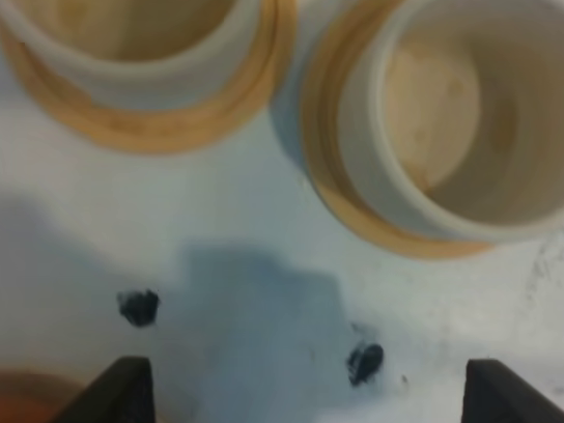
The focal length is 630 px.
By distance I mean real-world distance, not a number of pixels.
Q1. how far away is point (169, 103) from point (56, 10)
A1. approx 0.035 m

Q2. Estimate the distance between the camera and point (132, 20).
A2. About 0.154 m from the camera.

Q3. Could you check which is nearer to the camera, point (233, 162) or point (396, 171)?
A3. The closer one is point (396, 171).

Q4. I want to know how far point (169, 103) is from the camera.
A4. The depth is 0.146 m.

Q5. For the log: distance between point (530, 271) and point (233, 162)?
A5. Looks like 0.085 m.

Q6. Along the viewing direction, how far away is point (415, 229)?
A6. The depth is 0.150 m.

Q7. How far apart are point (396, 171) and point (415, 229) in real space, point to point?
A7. That's roughly 0.028 m.

